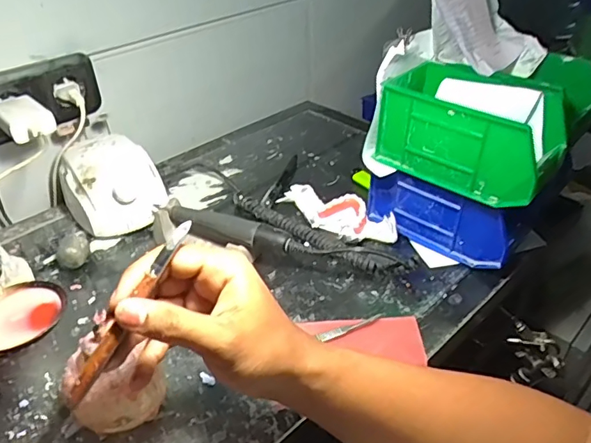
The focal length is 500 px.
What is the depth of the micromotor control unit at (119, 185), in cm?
63.1
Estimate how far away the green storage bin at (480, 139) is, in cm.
51.1
